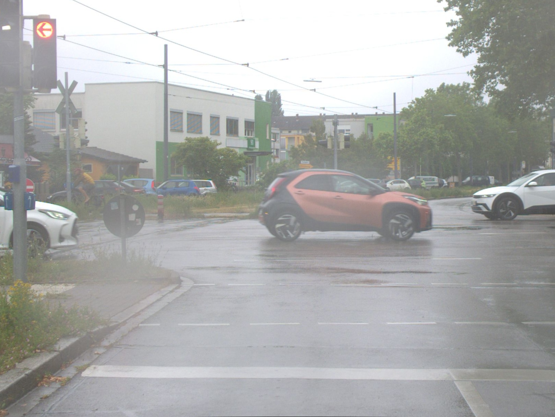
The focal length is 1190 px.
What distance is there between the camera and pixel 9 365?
8.59 metres

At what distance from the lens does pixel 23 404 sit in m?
8.80

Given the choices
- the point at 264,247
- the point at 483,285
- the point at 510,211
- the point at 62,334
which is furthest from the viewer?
the point at 510,211

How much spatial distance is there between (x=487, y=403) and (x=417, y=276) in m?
9.33

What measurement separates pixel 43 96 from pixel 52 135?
292 mm

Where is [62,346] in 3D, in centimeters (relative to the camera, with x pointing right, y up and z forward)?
(-170, -108, 940)

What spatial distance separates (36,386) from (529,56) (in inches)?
1877

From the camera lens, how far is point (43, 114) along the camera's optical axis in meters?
9.01

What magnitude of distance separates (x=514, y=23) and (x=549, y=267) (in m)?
36.7

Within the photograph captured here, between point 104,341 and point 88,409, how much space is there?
1.46 metres

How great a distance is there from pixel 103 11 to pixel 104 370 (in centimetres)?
271

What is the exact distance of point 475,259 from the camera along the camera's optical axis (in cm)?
2075

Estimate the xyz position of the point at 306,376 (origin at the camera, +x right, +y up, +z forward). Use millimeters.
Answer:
(222, -1262, 9001)

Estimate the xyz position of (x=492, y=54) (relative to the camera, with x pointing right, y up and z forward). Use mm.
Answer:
(10004, 7134, 55287)

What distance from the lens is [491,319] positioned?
12.5m

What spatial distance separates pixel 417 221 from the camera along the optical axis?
25503mm

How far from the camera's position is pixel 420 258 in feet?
68.4

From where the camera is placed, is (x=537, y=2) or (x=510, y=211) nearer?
(x=510, y=211)

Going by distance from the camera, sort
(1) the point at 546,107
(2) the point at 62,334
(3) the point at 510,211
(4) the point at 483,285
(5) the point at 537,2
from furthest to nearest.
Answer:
(1) the point at 546,107 → (5) the point at 537,2 → (3) the point at 510,211 → (4) the point at 483,285 → (2) the point at 62,334

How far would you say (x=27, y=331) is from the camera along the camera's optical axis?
940cm

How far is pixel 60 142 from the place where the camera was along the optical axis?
9.02 m

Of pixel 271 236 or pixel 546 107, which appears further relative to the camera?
pixel 546 107

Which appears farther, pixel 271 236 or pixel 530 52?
pixel 530 52
